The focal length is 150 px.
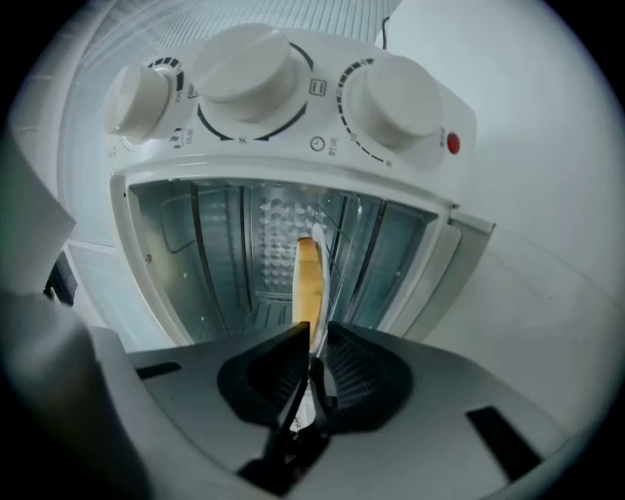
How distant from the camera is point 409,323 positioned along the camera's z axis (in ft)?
0.415

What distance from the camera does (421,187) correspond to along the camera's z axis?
2.52 inches

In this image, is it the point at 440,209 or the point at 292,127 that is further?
the point at 440,209

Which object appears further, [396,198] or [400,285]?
[400,285]

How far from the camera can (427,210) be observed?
78mm

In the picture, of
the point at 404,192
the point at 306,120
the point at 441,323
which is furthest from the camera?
the point at 441,323

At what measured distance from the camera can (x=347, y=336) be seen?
0.078 m

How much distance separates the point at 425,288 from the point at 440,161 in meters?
0.099

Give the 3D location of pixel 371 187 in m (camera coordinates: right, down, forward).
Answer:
(0.028, -0.031, 0.066)

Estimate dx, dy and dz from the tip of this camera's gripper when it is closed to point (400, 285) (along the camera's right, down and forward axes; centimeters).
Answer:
(8.4, -2.1, 1.1)

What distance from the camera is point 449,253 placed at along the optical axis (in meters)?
0.090

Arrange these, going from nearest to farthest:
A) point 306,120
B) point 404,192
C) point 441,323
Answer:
point 306,120, point 404,192, point 441,323

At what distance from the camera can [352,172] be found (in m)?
0.060

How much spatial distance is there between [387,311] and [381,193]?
11.8cm

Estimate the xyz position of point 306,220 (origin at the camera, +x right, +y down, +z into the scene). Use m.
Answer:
(-0.017, -0.063, 0.308)

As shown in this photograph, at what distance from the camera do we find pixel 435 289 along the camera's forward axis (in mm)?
106

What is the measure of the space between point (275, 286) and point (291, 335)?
31.4 cm

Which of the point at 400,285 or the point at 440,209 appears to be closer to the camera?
the point at 440,209

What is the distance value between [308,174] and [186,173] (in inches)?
2.43

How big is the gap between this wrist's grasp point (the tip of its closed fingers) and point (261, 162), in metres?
0.105

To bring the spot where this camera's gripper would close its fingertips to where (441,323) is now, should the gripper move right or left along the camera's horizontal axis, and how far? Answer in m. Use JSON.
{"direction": "right", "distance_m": 0.119}

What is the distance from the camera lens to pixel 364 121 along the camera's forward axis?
1.82 inches

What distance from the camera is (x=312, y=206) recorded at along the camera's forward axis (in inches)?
11.50

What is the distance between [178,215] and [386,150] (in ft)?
0.539

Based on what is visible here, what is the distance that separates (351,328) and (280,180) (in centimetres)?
9.6

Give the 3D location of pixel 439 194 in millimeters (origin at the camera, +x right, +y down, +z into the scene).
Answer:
(72, -31, 66)
